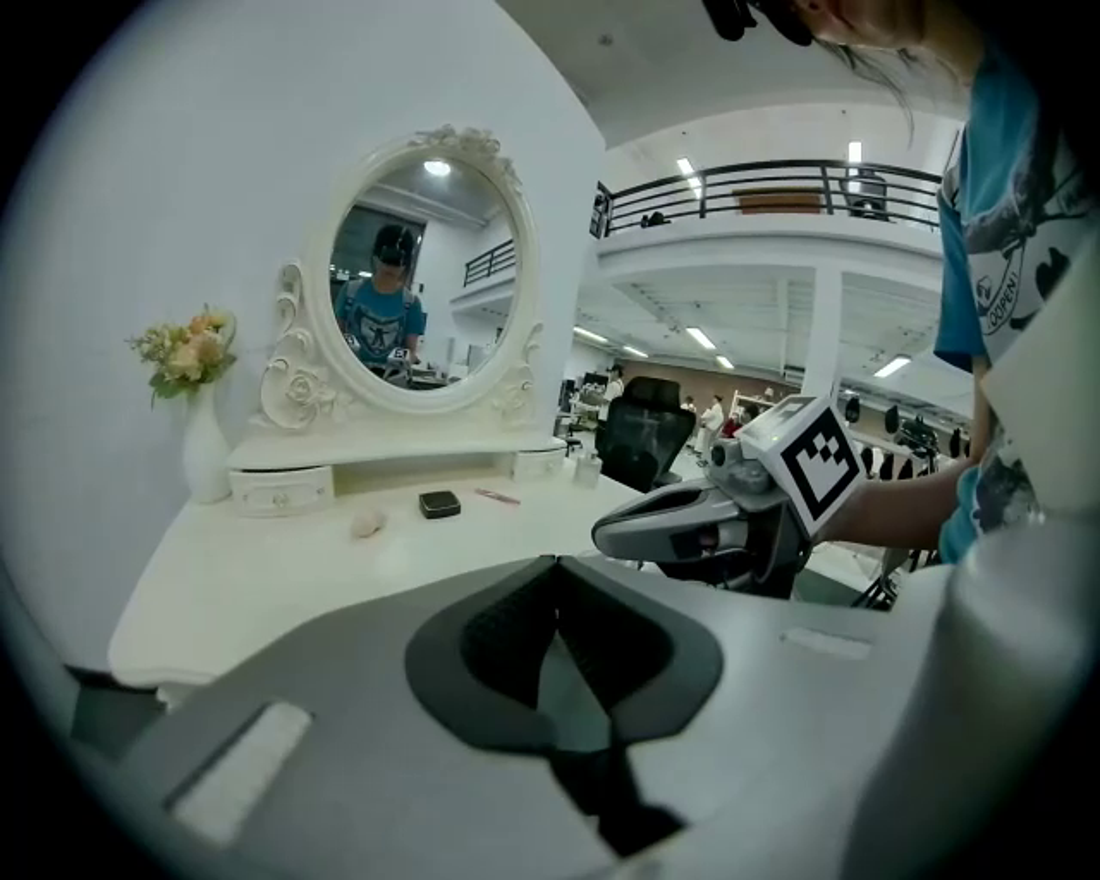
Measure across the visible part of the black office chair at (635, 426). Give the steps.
Physical size ≈ 46.4 cm
Opposite edges: (609, 413), (682, 449)
Size in pixels = √((682 − 609)² + (449 − 413)²) = 81 px
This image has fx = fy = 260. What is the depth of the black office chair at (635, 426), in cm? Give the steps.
Depth = focal length × physical size ÷ size in pixels = 260 × 46.4 ÷ 81 = 148.9 cm
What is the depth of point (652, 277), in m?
2.60
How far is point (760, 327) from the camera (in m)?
3.19
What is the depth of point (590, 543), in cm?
43.1
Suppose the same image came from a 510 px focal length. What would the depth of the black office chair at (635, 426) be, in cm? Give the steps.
Depth = focal length × physical size ÷ size in pixels = 510 × 46.4 ÷ 81 = 292.1 cm
